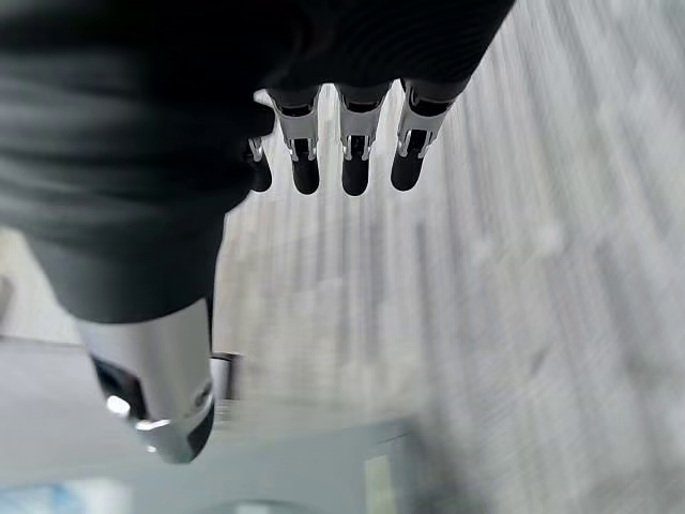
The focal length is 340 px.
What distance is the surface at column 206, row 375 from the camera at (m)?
0.082 m.
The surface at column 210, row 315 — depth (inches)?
The camera is 3.2 in from the surface at column 210, row 315.
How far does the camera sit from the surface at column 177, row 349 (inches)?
Close to 2.8 in.
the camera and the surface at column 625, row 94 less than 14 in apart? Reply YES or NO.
NO.
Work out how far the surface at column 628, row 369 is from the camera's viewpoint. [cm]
I'd estimate 46.0 cm.
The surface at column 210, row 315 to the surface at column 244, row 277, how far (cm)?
Best guess: 97.2 cm.
